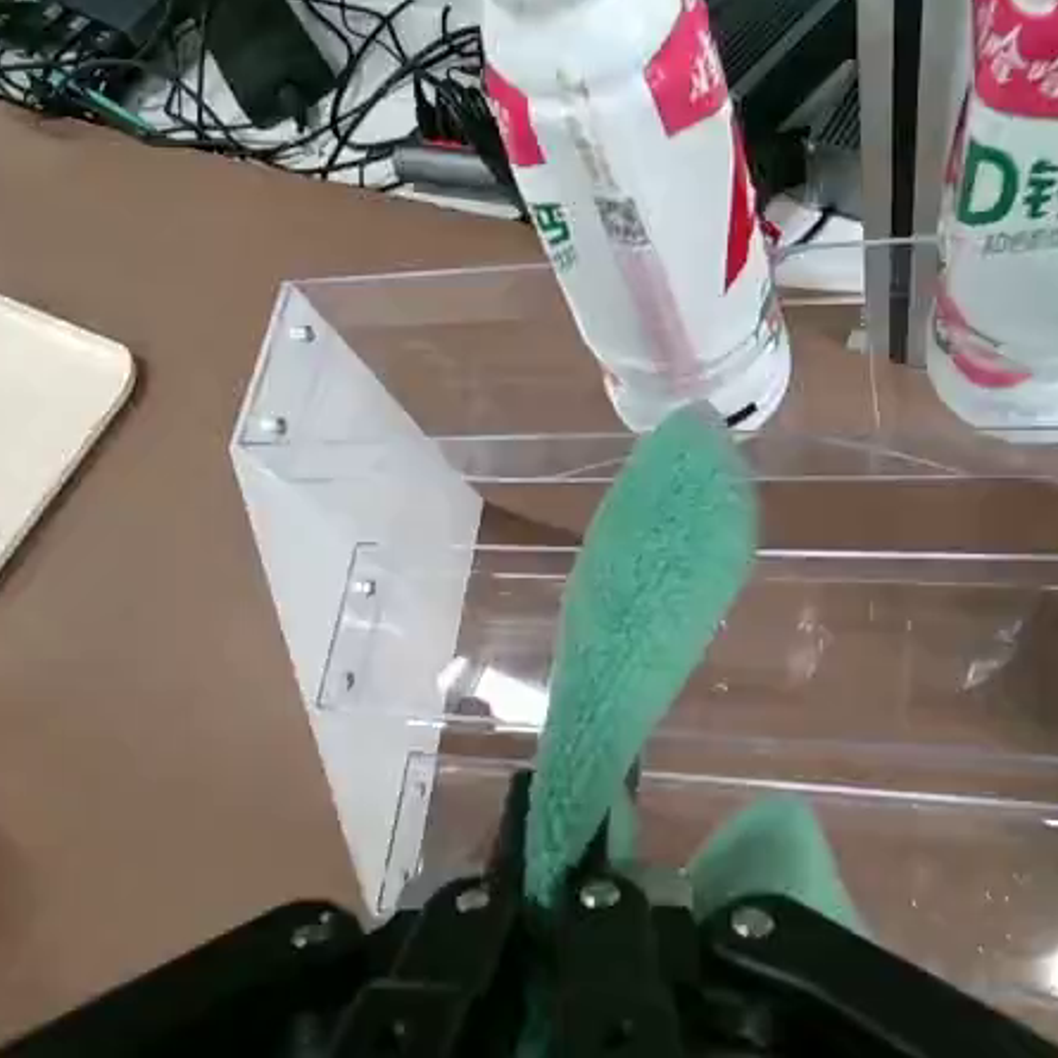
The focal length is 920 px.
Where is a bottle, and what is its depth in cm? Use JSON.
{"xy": [605, 77], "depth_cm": 19.2}
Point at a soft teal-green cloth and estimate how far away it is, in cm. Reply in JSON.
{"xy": [664, 564], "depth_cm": 14.9}
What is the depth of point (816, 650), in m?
0.475
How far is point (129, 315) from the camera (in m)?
0.708
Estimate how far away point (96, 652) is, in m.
0.580
